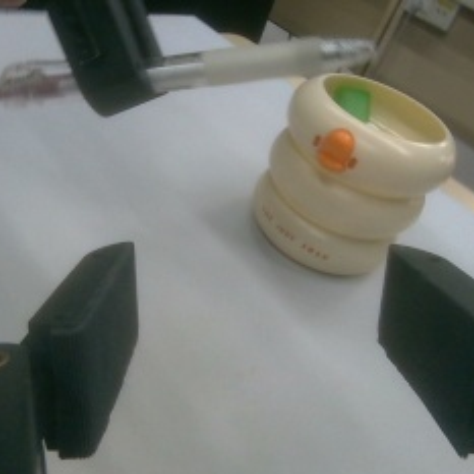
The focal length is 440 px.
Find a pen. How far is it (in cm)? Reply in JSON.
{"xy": [310, 55], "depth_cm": 14.7}
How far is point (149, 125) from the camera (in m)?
0.36
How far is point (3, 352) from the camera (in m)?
0.07
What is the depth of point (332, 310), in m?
0.27
